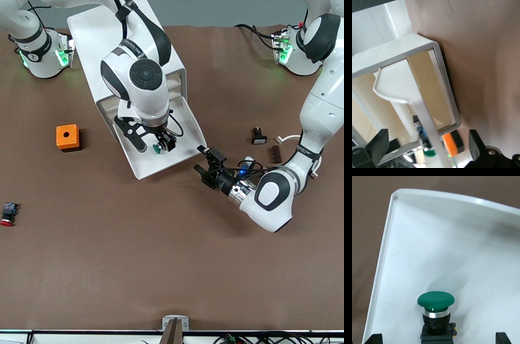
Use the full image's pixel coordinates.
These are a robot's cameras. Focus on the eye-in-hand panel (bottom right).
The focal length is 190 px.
**Question:** From the wrist camera's point of view, how high or low is the button @ (x=437, y=338) relative to the gripper's aim? [m]
**Answer:** down 0.020

**Question:** Determine the left-right offset of the button @ (x=437, y=338) from the fingertips. [m]
**Answer:** left 0.004

**Question:** gripper pushed 0.082 m where it points... still short of the button @ (x=437, y=338)? Write 1 for yes and 0 for no.
**Answer:** 0

